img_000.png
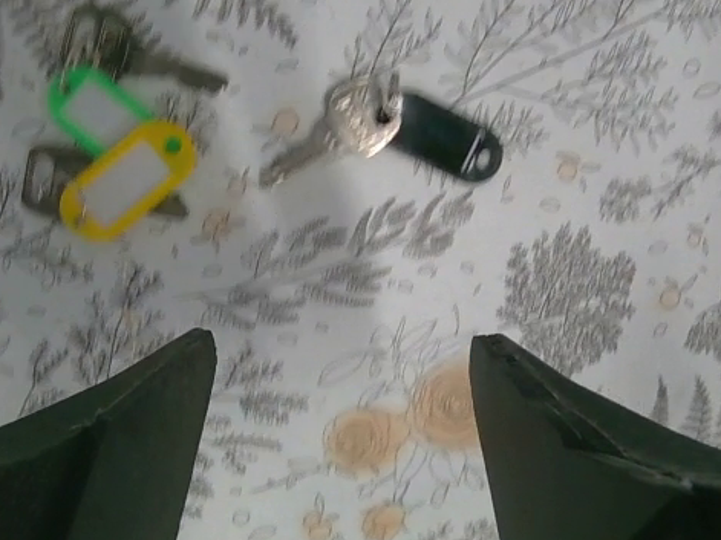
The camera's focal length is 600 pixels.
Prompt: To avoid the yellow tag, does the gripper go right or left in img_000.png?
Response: right

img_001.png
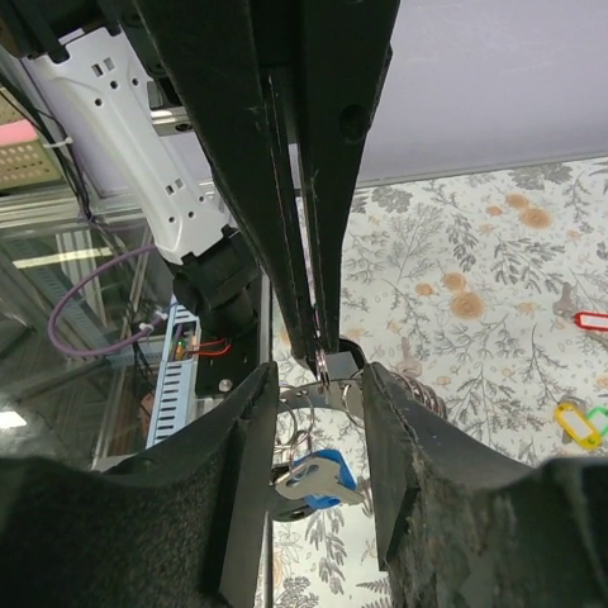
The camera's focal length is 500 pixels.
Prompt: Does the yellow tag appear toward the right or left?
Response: right

